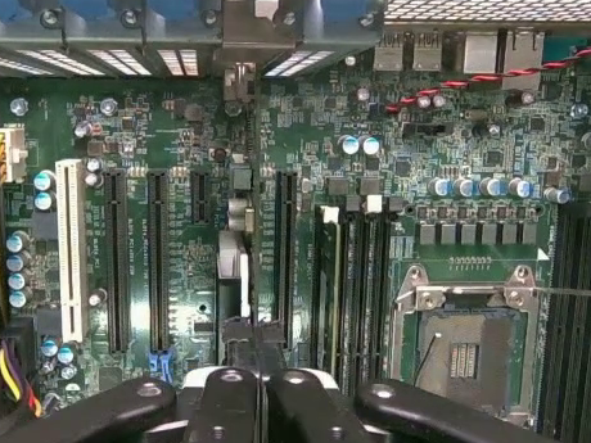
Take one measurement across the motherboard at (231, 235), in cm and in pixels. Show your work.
Actual span ≈ 27.7 cm
Edge pixels: (6, 227), (560, 248)
Apparent span = √((560 - 6)² + (248 - 227)²) = 554 px
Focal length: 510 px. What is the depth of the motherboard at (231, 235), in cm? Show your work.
Distance from the camera = focal length · actual span / apparent span = 510 · 27.7 / 554 = 25.5 cm
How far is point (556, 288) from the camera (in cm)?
25.8
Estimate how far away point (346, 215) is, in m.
0.23
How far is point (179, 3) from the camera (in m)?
0.12
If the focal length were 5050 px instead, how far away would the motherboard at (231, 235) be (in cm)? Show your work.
Distance from the camera = focal length · actual span / apparent span = 5050 · 27.7 / 554 = 252.5 cm
